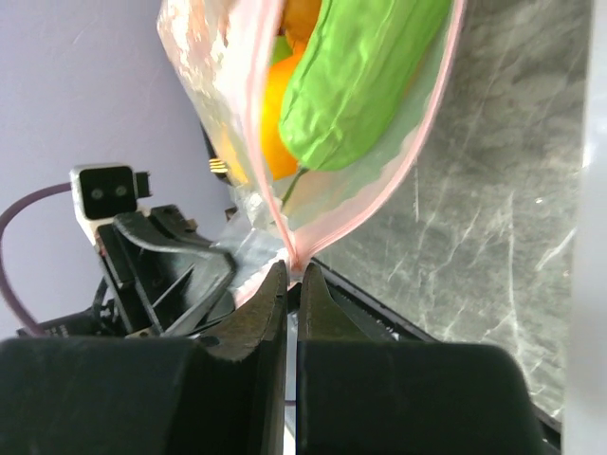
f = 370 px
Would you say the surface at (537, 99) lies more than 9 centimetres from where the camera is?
Yes.
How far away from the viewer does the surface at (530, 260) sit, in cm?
22.2 centimetres.
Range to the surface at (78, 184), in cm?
28.0 centimetres.
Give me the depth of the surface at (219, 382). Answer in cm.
4.6 centimetres.
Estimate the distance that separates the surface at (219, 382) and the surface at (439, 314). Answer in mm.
294 millimetres.
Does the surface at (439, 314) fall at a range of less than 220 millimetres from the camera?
No.
